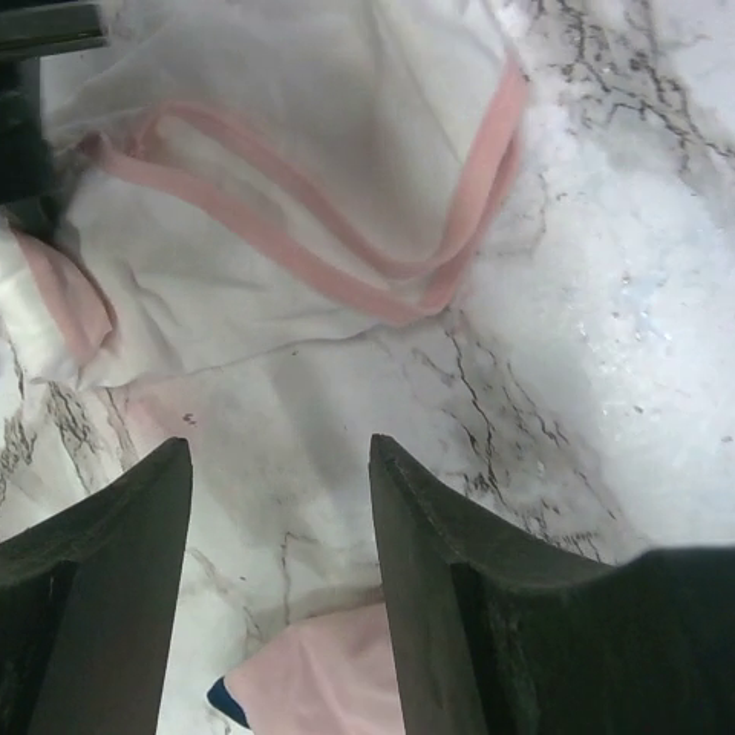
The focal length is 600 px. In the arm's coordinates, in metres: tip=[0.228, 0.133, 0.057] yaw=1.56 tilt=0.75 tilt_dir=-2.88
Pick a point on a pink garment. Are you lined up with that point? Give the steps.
Pink garment: pixel (323, 680)
Going straight down, the gripper lands at: (319, 410)
Offset right in the image ≈ 0.002 m
Offset up in the image ≈ -0.095 m
Image right, in the arm's axes = (cos(yaw), sin(yaw)) = (cos(1.56), sin(1.56)) = (0.011, 1.000)
Image up, in the arm's axes = (-sin(yaw), cos(yaw)) = (-1.000, 0.011)
Move = offset right * image right + offset up * image up = 0.002 * (0.011, 1.000) + (-0.095) * (-1.000, 0.011) = (0.095, 0.001) m
New position = tip + move = (0.228, 0.133) + (0.095, 0.001) = (0.323, 0.134) m
Length of the move = sqrt(0.095^2 + 0.001^2) = 0.095 m
Lined up (within 0.02 m)? 0.095 >= 0.02, so no
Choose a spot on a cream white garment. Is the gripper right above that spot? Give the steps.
Cream white garment: pixel (300, 164)
Going straight down, the gripper lands at: (319, 410)
Offset right in the image ≈ -0.005 m
Offset up in the image ≈ 0.076 m
Image right, in the arm's axes = (cos(yaw), sin(yaw)) = (cos(1.56), sin(1.56)) = (0.011, 1.000)
Image up, in the arm's axes = (-sin(yaw), cos(yaw)) = (-1.000, 0.011)
Move = offset right * image right + offset up * image up = -0.005 * (0.011, 1.000) + 0.076 * (-1.000, 0.011) = (-0.076, -0.004) m
New position = tip + move = (0.228, 0.133) + (-0.076, -0.004) = (0.152, 0.129) m
Length of the move = sqrt((-0.076)^2 + (-0.004)^2) = 0.076 m
Lined up (within 0.02 m)? 0.076 >= 0.02, so no
